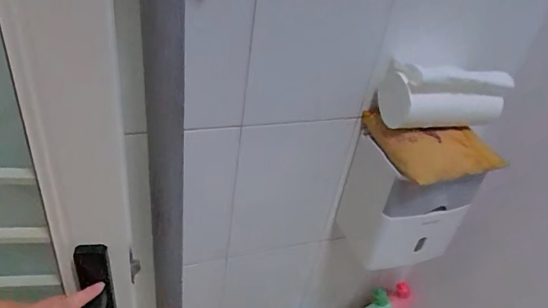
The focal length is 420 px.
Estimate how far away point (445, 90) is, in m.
0.644
